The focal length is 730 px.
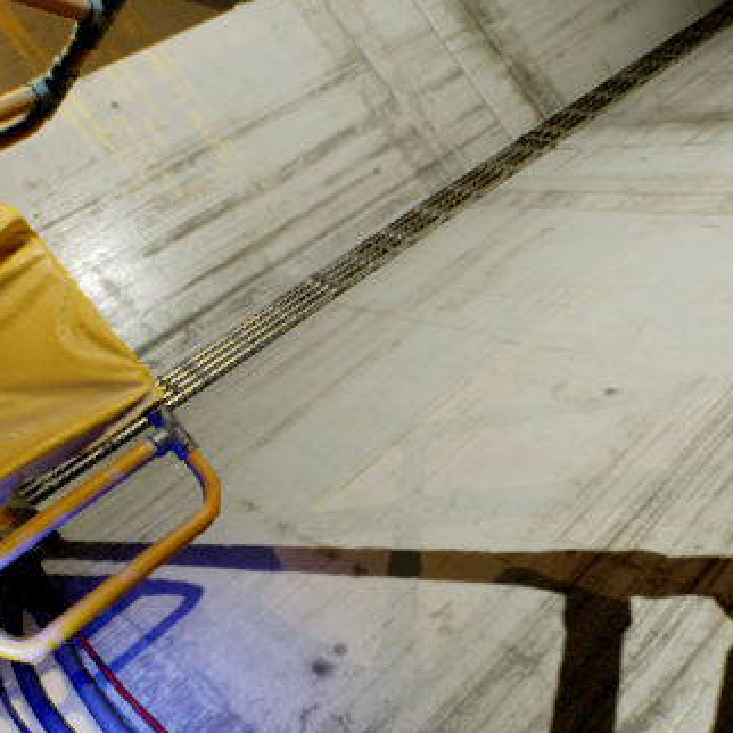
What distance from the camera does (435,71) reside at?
6.91m

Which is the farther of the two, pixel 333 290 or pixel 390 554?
pixel 333 290

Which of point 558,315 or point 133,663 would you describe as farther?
point 558,315

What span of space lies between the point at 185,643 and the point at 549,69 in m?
6.50

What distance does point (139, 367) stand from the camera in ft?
9.59

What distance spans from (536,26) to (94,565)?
650cm

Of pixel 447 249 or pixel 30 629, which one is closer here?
pixel 30 629

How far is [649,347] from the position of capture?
151 inches

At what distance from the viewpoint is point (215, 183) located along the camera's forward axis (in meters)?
5.60

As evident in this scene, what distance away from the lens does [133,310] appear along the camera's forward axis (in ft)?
16.4

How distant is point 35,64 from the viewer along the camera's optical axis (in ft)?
17.4

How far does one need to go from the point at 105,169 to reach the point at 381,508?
11.1 ft

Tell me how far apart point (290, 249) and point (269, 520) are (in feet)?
9.17

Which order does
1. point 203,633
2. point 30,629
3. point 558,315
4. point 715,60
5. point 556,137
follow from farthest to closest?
point 715,60
point 556,137
point 558,315
point 30,629
point 203,633

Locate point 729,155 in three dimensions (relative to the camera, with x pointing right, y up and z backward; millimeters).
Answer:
(2455, 1362, -5615)

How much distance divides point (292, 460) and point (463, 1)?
523 centimetres

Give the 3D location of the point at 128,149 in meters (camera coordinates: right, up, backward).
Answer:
(-1.70, 1.48, -5.39)

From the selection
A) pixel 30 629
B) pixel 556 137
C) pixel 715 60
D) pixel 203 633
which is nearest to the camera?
pixel 203 633

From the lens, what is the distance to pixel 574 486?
308 centimetres

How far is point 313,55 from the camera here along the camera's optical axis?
6383 mm

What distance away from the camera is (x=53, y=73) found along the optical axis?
2.88 m

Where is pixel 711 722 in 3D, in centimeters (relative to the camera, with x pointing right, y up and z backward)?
(100, -104, -206)

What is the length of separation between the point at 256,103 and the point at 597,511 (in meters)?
4.36
